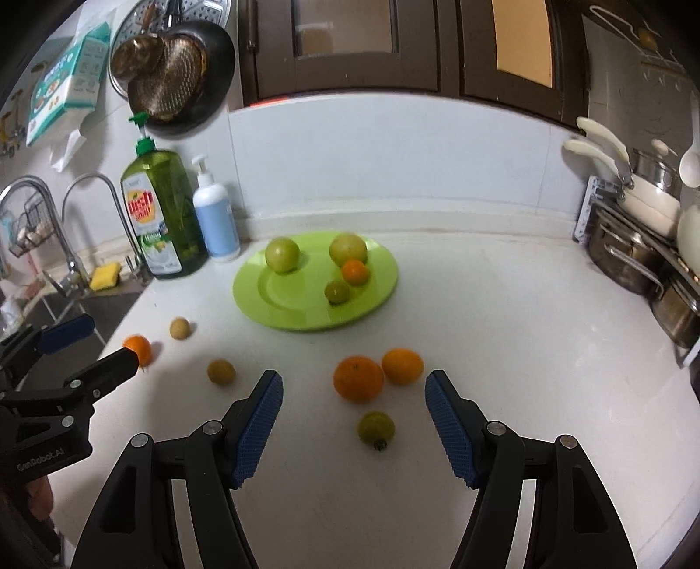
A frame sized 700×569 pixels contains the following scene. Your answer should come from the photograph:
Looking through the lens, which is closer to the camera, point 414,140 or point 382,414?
point 382,414

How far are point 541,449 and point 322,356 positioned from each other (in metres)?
0.227

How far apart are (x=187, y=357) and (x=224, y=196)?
0.826 ft

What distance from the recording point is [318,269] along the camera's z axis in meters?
0.385

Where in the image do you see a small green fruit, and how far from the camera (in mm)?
(376, 428), 187 mm

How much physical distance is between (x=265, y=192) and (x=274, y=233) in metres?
0.079

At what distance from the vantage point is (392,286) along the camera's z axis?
1.055ft

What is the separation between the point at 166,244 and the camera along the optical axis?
1.161ft

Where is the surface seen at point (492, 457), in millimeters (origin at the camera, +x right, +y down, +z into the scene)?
(42, 47, 63)

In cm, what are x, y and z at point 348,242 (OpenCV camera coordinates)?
(-0.6, -7.8, 35.7)

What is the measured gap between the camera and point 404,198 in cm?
45.7

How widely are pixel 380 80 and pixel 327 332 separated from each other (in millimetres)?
447

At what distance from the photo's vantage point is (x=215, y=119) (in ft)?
1.120

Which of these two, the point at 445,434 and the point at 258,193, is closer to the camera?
the point at 445,434

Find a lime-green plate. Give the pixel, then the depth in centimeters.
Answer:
(271, 301), 33.0 centimeters

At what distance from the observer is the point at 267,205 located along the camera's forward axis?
0.458 metres

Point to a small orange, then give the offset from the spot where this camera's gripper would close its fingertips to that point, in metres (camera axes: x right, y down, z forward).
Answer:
(139, 346), offset (-0.253, 0.017, 0.111)

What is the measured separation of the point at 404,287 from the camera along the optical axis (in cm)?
35.3

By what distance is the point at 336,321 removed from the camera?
0.282 m

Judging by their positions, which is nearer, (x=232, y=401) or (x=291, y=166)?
(x=232, y=401)
